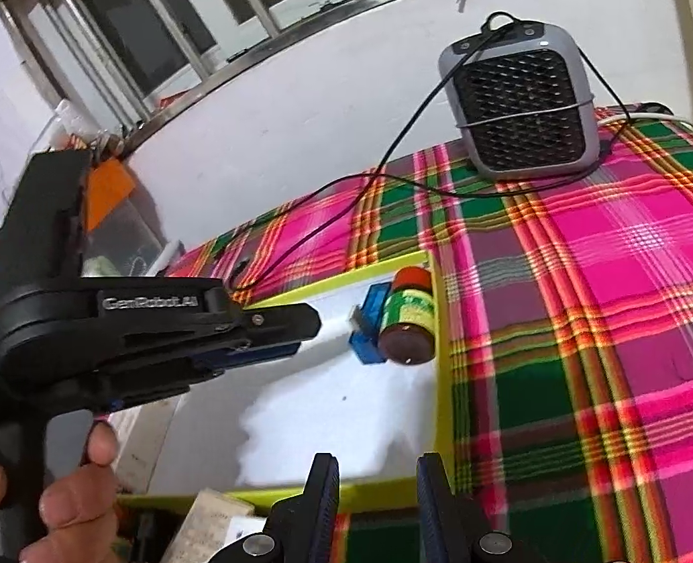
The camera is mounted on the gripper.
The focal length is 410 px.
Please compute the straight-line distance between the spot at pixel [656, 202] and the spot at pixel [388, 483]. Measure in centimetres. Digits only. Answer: 27.0
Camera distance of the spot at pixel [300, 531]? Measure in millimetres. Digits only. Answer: 76
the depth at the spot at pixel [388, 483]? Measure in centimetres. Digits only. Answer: 14.6
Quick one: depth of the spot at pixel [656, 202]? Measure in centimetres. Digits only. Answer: 23.8
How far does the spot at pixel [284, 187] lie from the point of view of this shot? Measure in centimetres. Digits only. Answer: 72.6
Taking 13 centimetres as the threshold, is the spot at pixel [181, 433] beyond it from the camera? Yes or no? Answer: yes
